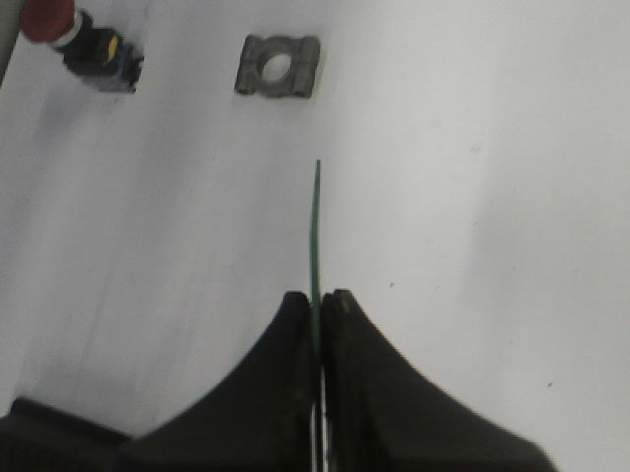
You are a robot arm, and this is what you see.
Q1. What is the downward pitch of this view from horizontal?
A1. 71 degrees

